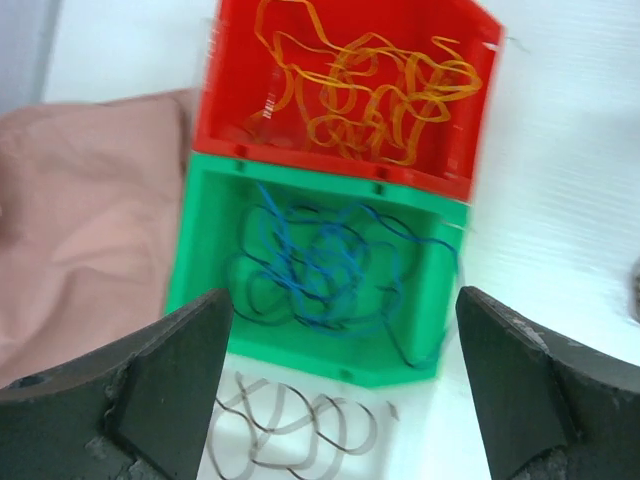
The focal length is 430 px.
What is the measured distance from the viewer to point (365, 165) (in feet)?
0.830

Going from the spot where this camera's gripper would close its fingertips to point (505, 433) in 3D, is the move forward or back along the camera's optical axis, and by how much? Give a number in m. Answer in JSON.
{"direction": "back", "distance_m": 0.047}

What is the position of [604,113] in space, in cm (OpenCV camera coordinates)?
(20.0, -8.9, 28.9)

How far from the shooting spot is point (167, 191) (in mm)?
340

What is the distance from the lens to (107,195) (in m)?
0.377

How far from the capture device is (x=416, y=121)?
289mm

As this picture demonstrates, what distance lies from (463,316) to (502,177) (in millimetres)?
201

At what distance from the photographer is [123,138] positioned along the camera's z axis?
13.58 inches

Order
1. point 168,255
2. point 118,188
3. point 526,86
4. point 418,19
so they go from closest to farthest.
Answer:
point 418,19
point 526,86
point 168,255
point 118,188

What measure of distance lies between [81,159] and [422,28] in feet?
0.942

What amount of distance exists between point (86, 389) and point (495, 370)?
0.091 m

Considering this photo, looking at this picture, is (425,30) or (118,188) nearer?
(425,30)

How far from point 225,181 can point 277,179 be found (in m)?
0.054

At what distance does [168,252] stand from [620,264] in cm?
33.4

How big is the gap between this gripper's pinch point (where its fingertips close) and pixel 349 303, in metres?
0.183

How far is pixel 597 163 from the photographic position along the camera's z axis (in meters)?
0.290

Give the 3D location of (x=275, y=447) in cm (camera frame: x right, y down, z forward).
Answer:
(-3.5, 16.6, 34.6)

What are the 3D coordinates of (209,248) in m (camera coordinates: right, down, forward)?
(-0.076, 0.006, 0.307)

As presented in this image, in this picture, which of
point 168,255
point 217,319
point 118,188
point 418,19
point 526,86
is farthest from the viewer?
point 118,188

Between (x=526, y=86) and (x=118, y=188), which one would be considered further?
(x=118, y=188)

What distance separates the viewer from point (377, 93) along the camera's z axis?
0.909ft

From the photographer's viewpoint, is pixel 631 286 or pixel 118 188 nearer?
pixel 631 286

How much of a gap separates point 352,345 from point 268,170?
132mm

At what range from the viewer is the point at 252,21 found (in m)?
0.292

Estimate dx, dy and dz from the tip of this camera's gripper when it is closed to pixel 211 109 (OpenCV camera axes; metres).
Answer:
(-0.076, -0.102, 0.129)

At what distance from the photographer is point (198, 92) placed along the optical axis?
354 millimetres

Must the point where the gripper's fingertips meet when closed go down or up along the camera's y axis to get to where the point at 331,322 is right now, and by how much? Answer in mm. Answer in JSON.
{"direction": "down", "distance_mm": 43}
